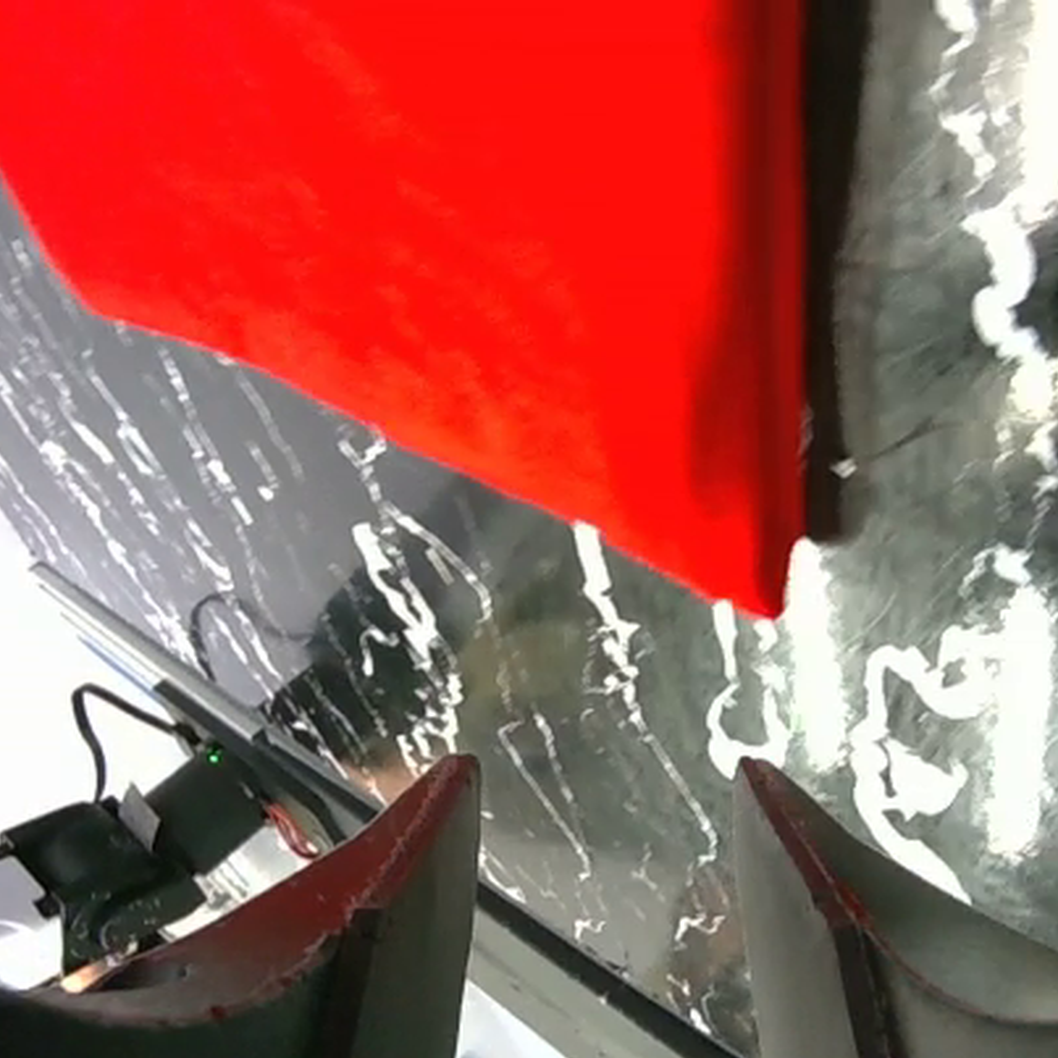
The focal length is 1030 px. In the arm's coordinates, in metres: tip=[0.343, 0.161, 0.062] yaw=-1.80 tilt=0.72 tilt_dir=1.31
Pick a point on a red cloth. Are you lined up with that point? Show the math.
Red cloth: pixel (497, 224)
Where the gripper would land if lowered vertically: (776, 612)
Offset right in the picture ≈ -0.054 m
Offset up in the picture ≈ 0.051 m
Picture right, in the arm's axes = (cos(yaw), sin(yaw)) = (cos(-1.80), sin(-1.80)) = (-0.227, -0.974)
Picture up, in the arm's axes = (-sin(yaw), cos(yaw)) = (0.974, -0.227)
Move = offset right × picture right + offset up × picture up = -0.054 × (-0.227, -0.974) + 0.051 × (0.974, -0.227) = (0.062, 0.041) m
Goal = tip + move = (0.343, 0.161) + (0.062, 0.041) = (0.405, 0.202) m
Distance to move = √(0.062² + 0.041²) = 0.074 m
Lined up (within 0.02 m)? 0.074 ≥ 0.02, so no
